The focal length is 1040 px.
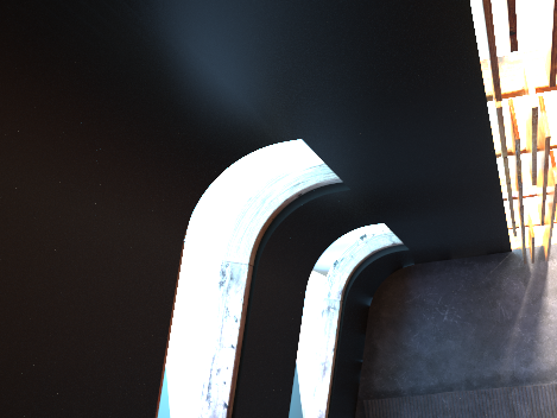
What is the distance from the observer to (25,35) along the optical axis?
303 cm

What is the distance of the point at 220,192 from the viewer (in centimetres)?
883

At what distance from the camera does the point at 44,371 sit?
379cm

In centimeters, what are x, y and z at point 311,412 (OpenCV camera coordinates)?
(28, 181, 955)

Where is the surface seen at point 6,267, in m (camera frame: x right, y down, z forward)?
(-0.90, 0.20, 3.41)

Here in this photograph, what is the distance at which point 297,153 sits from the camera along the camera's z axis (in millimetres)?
7715

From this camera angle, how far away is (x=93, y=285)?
13.5ft

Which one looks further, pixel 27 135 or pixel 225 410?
pixel 225 410

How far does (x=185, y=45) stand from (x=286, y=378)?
4.53m

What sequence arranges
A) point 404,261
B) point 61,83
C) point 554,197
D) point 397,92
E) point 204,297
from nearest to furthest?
point 61,83, point 397,92, point 554,197, point 204,297, point 404,261

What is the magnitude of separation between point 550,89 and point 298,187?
6.41 ft

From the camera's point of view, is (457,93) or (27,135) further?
(457,93)

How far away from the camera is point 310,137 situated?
5.04m

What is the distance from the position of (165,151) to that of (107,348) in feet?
2.83

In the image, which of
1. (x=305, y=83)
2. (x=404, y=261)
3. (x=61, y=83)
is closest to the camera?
(x=61, y=83)

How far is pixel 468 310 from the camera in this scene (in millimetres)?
11005

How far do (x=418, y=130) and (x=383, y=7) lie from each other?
1.76m

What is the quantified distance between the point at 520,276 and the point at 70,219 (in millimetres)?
7809

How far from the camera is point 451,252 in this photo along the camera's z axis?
34.0ft

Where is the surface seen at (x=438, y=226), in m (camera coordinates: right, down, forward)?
(1.25, 0.13, 8.42)

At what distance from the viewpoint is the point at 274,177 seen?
650 centimetres

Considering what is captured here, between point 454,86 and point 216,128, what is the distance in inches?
40.5
